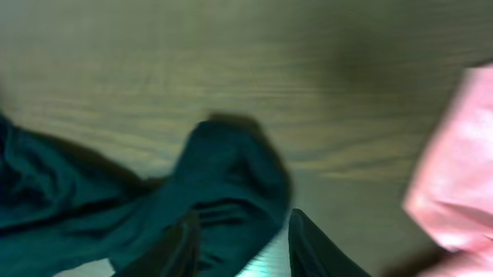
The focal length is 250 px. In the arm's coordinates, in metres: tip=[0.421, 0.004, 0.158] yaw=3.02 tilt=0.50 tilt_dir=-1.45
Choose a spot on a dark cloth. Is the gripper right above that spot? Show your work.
Dark cloth: at (79, 218)
Spot straight below the gripper: (265, 180)
Gap right in the image ~ -0.209 m
Gap up in the image ~ -0.048 m
Image right, in the arm's axes = (cos(yaw), sin(yaw)) = (cos(3.02), sin(3.02)) = (-0.993, 0.121)
Image up, in the arm's axes = (-sin(yaw), cos(yaw)) = (-0.121, -0.993)
Move = gap right * image right + gap up * image up = -0.209 * (-0.993, 0.121) + (-0.048) * (-0.121, -0.993) = (0.213, 0.022) m
New position = tip + move = (0.421, 0.004) + (0.213, 0.022) = (0.634, 0.026) m
Length of the move = sqrt(0.213**2 + 0.022**2) = 0.214 m
Lined up (within 0.02 m)? 0.214 >= 0.02, so no
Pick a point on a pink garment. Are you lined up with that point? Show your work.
Pink garment: at (449, 200)
Spot straight below the gripper: (265, 180)
Gap right in the image ~ 0.170 m
Gap up in the image ~ -0.014 m
Image right, in the arm's axes = (cos(yaw), sin(yaw)) = (cos(3.02), sin(3.02)) = (-0.993, 0.121)
Image up, in the arm's axes = (-sin(yaw), cos(yaw)) = (-0.121, -0.993)
Move = gap right * image right + gap up * image up = 0.170 * (-0.993, 0.121) + (-0.014) * (-0.121, -0.993) = (-0.167, 0.034) m
New position = tip + move = (0.421, 0.004) + (-0.167, 0.034) = (0.254, 0.038) m
Length of the move = sqrt((-0.167)**2 + 0.034**2) = 0.170 m
Lined up (within 0.02 m)? 0.170 >= 0.02, so no
